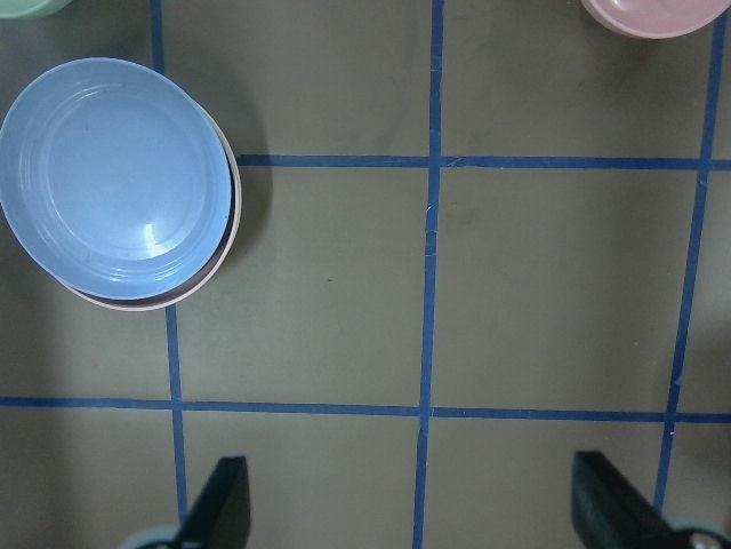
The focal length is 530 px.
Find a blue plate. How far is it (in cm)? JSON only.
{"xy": [115, 180], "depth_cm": 47.4}
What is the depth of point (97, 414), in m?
0.528
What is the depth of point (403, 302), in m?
0.498
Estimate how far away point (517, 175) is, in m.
0.472
